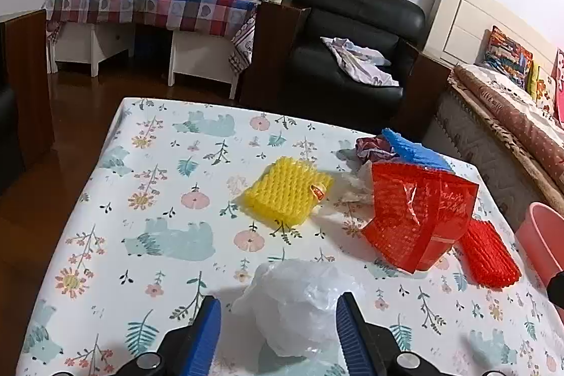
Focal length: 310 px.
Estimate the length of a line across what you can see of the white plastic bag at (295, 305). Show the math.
Physical size ≈ 5.4 cm
Edges: (269, 345), (325, 262)
Size in pixels = sqrt((325 - 269)^2 + (345 - 262)^2) = 100 px
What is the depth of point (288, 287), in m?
0.153
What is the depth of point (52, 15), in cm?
111.6
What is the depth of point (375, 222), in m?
0.253
